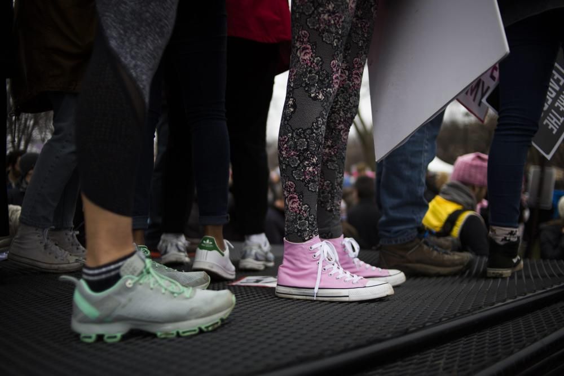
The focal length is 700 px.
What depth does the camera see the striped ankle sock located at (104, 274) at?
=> 1.20 meters
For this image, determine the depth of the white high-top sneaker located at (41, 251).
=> 1.80 meters
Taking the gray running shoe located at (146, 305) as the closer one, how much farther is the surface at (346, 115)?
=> 0.55 meters
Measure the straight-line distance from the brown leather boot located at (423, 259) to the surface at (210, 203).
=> 0.64 meters
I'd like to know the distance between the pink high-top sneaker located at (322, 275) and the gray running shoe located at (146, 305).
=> 0.46 meters
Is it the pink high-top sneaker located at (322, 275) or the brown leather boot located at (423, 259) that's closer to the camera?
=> the pink high-top sneaker
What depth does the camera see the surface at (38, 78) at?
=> 1.82 meters
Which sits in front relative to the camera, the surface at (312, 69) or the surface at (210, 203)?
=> the surface at (312, 69)
